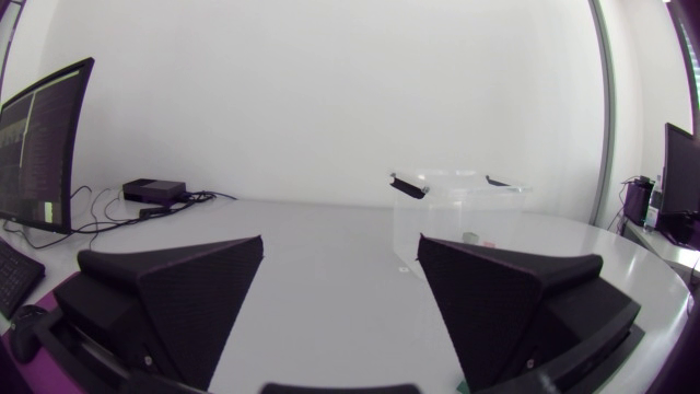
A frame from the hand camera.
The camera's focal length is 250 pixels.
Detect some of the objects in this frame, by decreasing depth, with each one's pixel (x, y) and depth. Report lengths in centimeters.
1. black cable: [198, 197]; 74.0 cm
2. clear plastic box: [471, 207]; 36.8 cm

